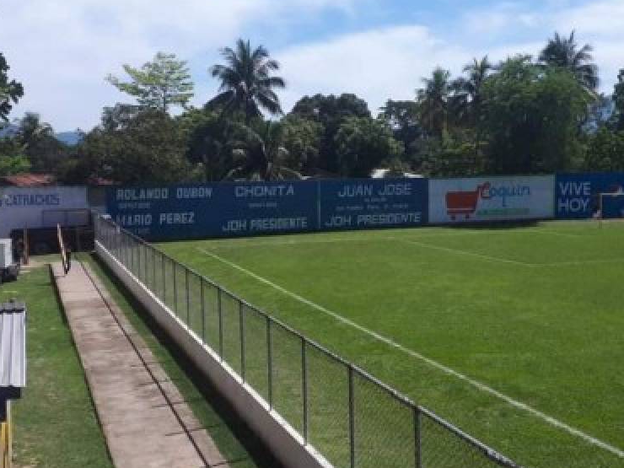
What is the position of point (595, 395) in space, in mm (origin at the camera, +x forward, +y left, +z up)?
(12382, -4410, -2516)

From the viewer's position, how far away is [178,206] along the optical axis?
1631 inches

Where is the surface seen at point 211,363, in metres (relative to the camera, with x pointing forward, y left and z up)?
(14.25, 1.79, -2.31)

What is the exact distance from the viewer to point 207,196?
41.9 m

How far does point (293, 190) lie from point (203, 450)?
33.6m

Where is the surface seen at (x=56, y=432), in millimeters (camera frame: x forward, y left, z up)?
(12187, 3874, -3010)

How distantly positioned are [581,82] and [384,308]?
6412 centimetres

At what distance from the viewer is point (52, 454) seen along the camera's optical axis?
37.1 feet

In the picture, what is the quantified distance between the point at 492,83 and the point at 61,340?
4692 centimetres

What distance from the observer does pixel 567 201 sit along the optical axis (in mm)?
50060

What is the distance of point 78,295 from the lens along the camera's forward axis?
2402cm

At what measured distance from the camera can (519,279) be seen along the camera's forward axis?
24.8 m

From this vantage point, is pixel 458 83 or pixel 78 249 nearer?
pixel 78 249

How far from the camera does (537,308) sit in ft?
65.4

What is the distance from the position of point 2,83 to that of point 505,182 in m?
29.4

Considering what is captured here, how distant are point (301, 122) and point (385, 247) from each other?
143ft

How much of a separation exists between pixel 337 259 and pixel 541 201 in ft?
75.7

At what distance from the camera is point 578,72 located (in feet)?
258

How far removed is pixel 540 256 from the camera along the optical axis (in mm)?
30594

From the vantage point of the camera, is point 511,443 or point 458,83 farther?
point 458,83

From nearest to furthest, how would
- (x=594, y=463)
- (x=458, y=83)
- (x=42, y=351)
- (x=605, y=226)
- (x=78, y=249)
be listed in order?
(x=594, y=463) → (x=42, y=351) → (x=78, y=249) → (x=605, y=226) → (x=458, y=83)

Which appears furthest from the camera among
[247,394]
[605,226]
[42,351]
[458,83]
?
[458,83]

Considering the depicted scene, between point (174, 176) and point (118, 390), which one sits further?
point (174, 176)
